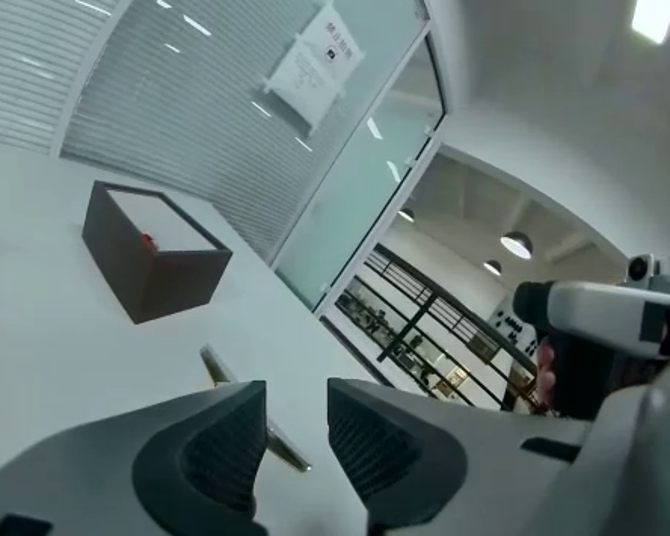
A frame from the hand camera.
Query: Camera distance of the point at (94, 301), in inches? Answer in JSON.
Result: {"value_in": 6.7}
Query: Camera distance of the point at (335, 328), in inches? Answer in JSON.
Result: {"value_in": 89.8}
Query: Camera distance of the point at (267, 207), in inches? Answer in JSON.
Result: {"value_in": 41.8}
Query: Camera distance of the point at (393, 213), in inches? Answer in JSON.
Result: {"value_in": 81.2}
Query: Camera distance of the point at (124, 261), in inches? Answer in JSON.
Result: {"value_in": 7.5}
Query: Camera distance of the point at (245, 127), in inches? Answer in JSON.
Result: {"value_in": 29.1}
Query: If I'm looking through this camera, how far away is the point at (468, 251), in inches? Answer in JSON.
Result: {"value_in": 184.7}
